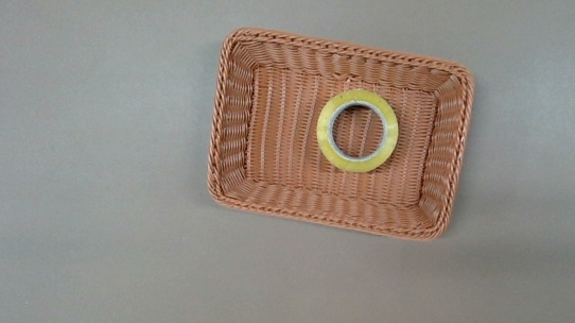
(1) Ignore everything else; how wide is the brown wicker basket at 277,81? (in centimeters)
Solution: 24 centimetres
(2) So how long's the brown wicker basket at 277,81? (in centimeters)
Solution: 34 centimetres
